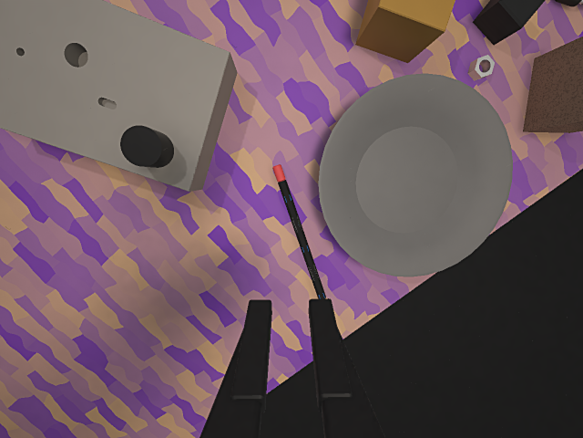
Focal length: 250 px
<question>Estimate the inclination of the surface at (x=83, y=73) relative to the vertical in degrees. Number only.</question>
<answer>90</answer>
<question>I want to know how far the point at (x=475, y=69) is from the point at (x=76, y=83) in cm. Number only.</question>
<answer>31.3</answer>
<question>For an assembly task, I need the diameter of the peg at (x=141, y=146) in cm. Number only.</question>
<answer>2.6</answer>
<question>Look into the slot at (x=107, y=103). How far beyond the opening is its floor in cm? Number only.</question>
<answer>0.4</answer>
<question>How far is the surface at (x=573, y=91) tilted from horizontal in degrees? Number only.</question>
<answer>90</answer>
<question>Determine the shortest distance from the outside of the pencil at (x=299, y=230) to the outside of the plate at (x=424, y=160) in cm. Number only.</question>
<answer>2.5</answer>
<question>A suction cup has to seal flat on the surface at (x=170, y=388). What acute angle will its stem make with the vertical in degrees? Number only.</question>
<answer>0</answer>
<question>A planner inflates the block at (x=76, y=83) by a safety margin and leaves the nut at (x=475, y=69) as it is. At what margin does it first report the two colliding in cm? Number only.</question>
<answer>20.4</answer>
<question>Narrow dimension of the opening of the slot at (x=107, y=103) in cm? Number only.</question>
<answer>0.6</answer>
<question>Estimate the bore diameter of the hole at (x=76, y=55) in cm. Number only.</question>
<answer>1.5</answer>
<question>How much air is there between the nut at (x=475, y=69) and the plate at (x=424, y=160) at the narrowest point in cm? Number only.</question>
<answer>2.3</answer>
